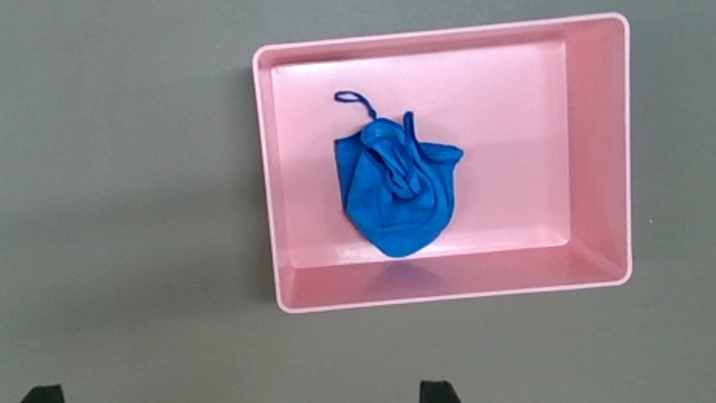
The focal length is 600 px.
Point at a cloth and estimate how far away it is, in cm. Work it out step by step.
Location: (400, 189)
Opposite edges: (338, 174), (454, 174)
Apparent size = 454 - 338 = 116 px
Actual size ~ 11.6 cm
Distance from the camera = focal length * actual size / apparent size = 600 * 11.6 / 116 = 60.0 cm
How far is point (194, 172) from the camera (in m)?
0.627
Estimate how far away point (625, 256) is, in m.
0.537
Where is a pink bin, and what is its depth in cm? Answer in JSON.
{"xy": [589, 160], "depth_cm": 57.5}
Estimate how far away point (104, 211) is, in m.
0.635
